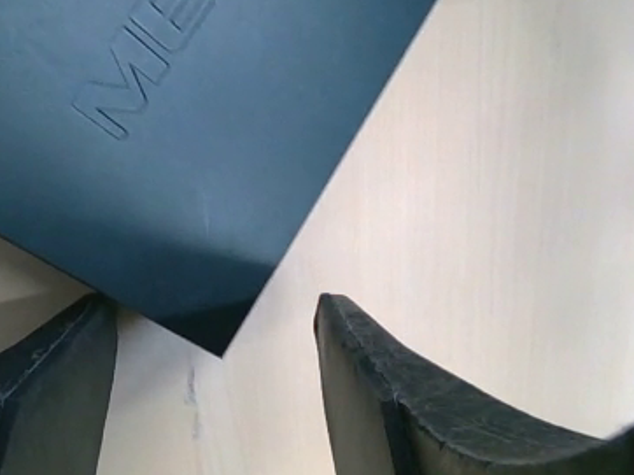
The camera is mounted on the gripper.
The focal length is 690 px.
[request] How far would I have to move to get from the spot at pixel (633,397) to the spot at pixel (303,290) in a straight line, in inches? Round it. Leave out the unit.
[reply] 8
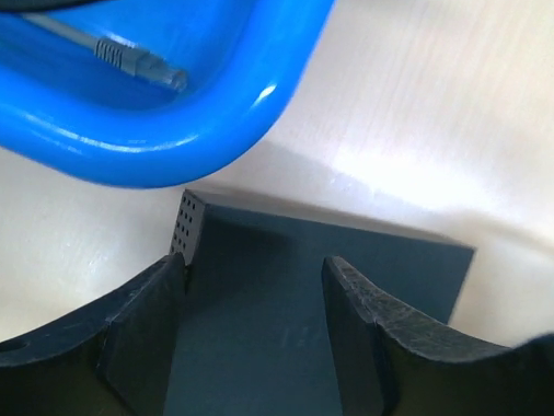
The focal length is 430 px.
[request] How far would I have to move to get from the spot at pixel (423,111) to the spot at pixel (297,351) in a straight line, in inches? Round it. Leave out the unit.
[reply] 6
